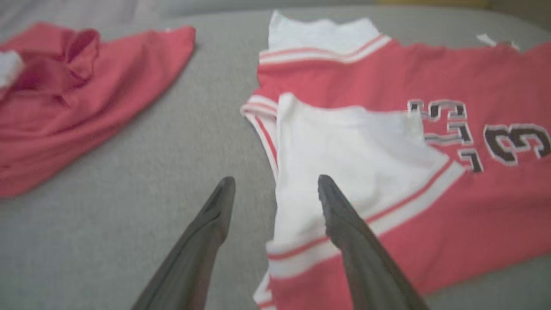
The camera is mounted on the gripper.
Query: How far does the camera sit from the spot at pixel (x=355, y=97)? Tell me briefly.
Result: That's 0.203 m.
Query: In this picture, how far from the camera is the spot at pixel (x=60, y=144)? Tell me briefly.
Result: I'd estimate 0.140 m.
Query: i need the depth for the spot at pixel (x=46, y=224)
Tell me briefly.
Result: About 0.134 m.
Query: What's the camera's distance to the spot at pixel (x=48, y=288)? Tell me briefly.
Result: The camera is 0.117 m from the spot at pixel (x=48, y=288).
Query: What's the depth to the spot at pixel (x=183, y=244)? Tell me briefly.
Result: That's 0.070 m.
